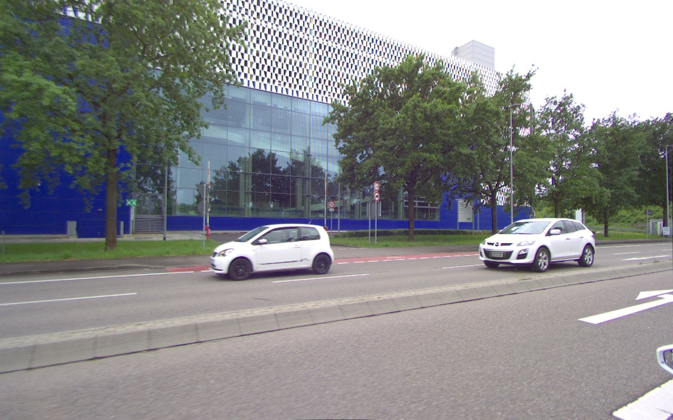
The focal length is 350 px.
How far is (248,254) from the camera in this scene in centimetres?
935

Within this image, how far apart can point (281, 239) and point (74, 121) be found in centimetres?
1084

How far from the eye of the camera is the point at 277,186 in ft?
193

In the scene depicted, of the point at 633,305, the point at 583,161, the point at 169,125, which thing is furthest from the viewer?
the point at 583,161

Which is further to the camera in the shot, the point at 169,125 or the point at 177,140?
the point at 169,125

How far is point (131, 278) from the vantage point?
29.8 ft

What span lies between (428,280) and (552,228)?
5575mm

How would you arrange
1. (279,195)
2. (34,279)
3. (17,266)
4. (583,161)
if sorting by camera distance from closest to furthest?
(34,279), (17,266), (583,161), (279,195)

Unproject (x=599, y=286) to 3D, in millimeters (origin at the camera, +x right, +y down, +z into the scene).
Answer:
(5761, 1568, 7639)

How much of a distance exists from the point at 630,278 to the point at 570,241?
286 centimetres

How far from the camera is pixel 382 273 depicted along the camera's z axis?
9904 mm

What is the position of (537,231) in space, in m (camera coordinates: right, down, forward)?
(6.47, 0.59, 11.25)

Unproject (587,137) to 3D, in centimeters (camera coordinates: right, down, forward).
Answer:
(2425, -706, 3371)

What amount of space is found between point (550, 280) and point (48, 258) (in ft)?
53.5

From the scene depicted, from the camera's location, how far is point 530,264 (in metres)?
11.7

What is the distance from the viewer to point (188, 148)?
17.6 meters

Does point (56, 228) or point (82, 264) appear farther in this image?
point (56, 228)

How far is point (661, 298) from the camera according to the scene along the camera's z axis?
657cm

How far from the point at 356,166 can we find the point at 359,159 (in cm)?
54

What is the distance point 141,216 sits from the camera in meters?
34.2

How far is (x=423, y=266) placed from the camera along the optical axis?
450 inches

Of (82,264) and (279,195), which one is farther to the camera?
(279,195)

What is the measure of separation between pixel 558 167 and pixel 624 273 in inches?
1145
